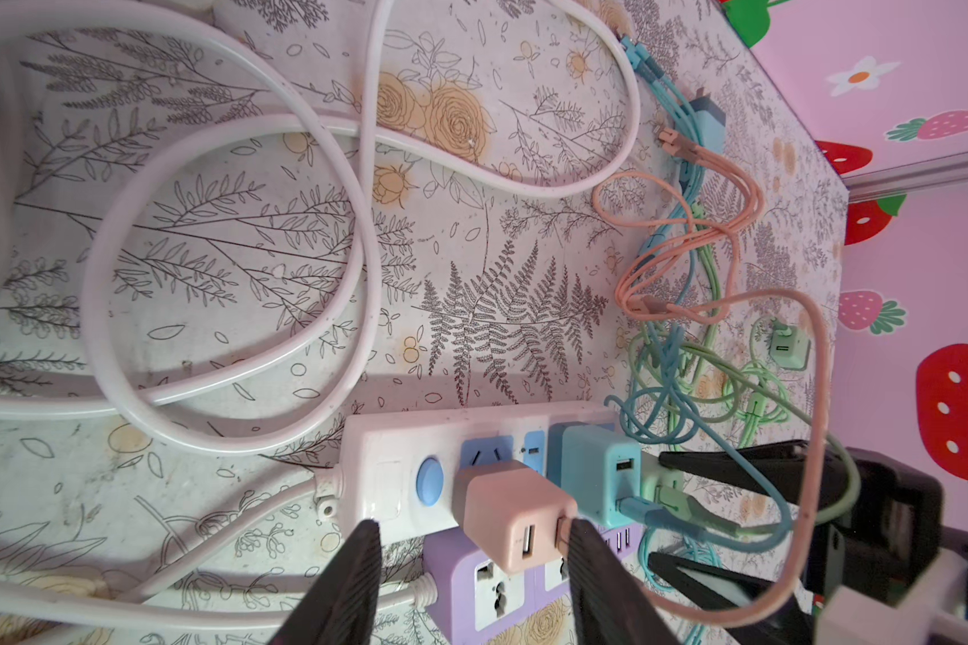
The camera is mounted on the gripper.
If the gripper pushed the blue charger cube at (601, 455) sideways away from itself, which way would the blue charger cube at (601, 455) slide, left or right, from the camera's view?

Right.

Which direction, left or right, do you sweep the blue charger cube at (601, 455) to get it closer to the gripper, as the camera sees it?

Left.

